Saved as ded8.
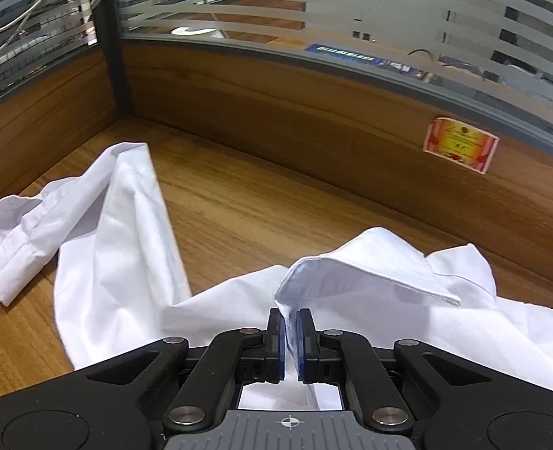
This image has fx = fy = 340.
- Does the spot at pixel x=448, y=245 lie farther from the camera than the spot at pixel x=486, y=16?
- yes
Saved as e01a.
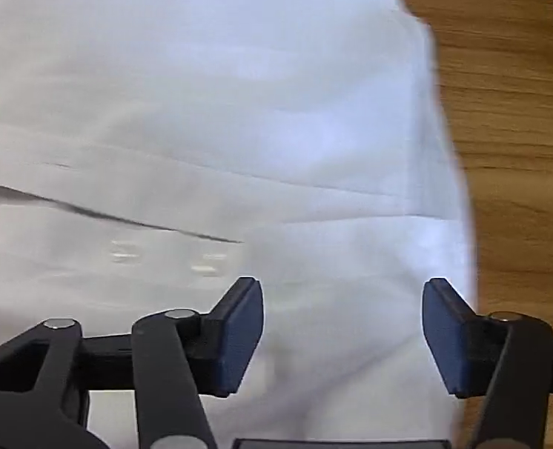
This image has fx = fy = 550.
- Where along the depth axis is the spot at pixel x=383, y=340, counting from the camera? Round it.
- approx. 21 cm
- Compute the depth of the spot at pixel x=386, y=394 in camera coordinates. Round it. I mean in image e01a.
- approx. 20 cm
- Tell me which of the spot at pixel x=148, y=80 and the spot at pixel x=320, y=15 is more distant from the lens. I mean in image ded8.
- the spot at pixel x=148, y=80
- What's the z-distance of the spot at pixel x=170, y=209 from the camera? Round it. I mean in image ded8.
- approx. 34 cm
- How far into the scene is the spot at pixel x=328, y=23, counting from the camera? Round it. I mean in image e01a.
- approx. 28 cm
